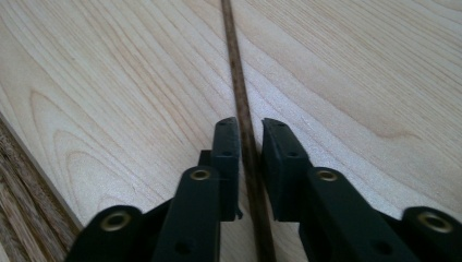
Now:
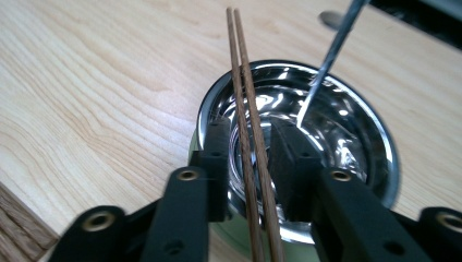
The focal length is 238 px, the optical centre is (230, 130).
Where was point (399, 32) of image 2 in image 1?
out of view
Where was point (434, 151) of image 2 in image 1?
out of view
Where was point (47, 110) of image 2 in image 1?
hidden
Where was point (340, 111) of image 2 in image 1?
out of view
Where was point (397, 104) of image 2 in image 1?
out of view
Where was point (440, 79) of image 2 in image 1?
out of view
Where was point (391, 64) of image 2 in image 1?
out of view
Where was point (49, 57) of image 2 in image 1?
[192, 59]
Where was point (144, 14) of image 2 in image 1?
out of view
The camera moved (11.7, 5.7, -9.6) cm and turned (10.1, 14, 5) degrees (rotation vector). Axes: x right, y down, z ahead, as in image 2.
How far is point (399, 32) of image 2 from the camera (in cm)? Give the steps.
Match in image 1: out of view, so can't triangulate
Estimated depth: about 34.3 cm
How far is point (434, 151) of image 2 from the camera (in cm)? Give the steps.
Match in image 1: out of view, so can't triangulate
Estimated depth: about 23.6 cm
